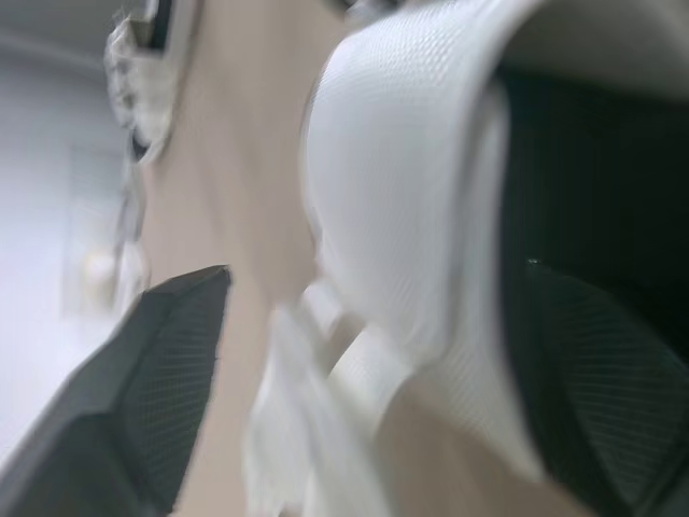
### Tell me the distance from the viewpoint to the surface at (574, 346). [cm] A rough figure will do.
8 cm.

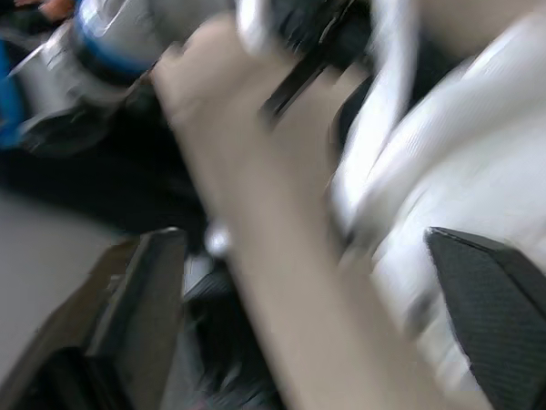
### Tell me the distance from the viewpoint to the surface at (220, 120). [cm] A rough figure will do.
29 cm.

